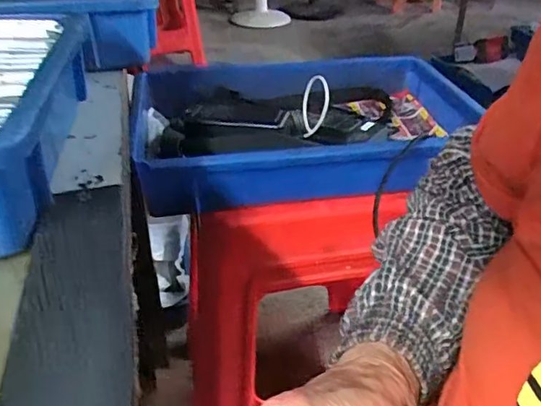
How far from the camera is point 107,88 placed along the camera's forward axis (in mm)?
533

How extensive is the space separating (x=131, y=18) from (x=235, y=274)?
0.991ft

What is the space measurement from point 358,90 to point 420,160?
0.877 feet

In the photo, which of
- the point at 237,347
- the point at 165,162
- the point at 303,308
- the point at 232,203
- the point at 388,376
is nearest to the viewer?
the point at 388,376

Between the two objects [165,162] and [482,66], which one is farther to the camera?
[482,66]

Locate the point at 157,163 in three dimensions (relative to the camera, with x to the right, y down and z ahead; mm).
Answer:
(-114, -40, 529)

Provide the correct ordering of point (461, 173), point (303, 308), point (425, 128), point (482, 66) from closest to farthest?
point (461, 173), point (425, 128), point (303, 308), point (482, 66)

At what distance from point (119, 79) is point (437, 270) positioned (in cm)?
41.7

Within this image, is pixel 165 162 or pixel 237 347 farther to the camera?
pixel 237 347

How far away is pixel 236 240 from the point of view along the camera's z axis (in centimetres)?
58.3

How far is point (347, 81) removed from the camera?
794 mm

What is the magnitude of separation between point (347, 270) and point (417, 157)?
16.5 cm

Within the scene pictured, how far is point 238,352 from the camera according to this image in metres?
0.65

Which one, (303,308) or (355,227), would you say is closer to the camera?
(355,227)

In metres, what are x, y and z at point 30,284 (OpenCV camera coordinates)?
(-0.120, 0.041, 0.267)

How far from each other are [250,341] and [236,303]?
0.197 ft

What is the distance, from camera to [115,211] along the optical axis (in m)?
0.33

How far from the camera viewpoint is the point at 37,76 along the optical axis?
16.28 inches

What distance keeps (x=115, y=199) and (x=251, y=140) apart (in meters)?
0.32

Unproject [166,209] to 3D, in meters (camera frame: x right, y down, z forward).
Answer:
(-0.113, 0.007, 0.573)

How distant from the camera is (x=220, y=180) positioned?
55.5cm

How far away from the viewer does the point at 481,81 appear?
212.5 centimetres

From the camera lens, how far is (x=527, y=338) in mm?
198
